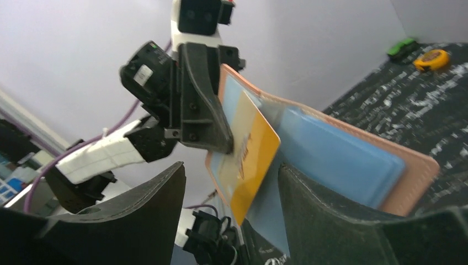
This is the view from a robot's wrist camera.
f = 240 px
<question>What's the sideways correction so the jaws line up with the thin credit card seen at x=244, y=165?</question>
<answer>Right 0.4 in.</answer>
<question>How far in the gripper's pointing direction does the thin credit card seen at x=244, y=165 lie beyond the fingertips?</question>
<answer>0.3 in.</answer>
